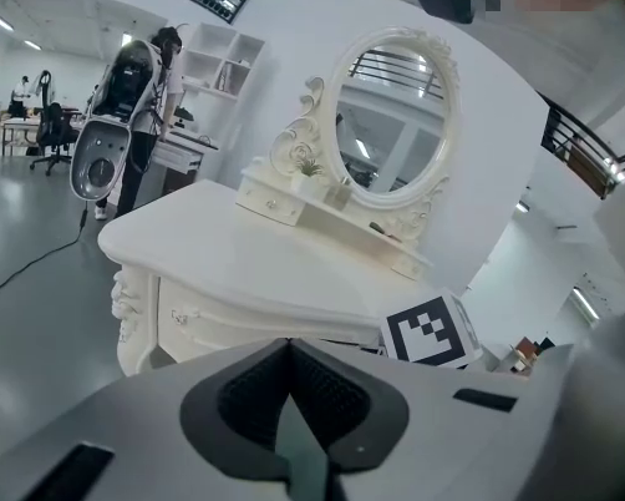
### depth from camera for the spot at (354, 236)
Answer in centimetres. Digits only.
59.6

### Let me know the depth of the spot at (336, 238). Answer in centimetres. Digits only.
60.3

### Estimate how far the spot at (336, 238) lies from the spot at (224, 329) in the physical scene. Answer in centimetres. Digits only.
44.3

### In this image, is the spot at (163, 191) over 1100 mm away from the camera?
yes

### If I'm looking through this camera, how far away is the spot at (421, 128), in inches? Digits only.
85.3

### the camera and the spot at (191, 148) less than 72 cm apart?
no

